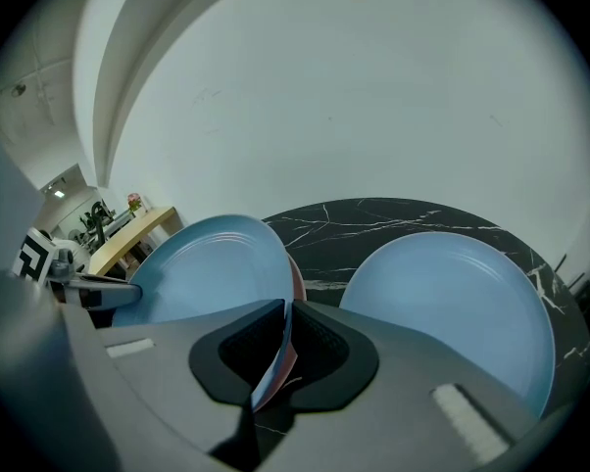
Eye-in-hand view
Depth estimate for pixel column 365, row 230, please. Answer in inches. 9.3in
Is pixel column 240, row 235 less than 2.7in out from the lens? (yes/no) No
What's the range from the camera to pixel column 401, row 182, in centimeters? 26.2cm
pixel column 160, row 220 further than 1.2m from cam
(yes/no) No
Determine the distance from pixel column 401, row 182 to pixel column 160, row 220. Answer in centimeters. 101.1cm
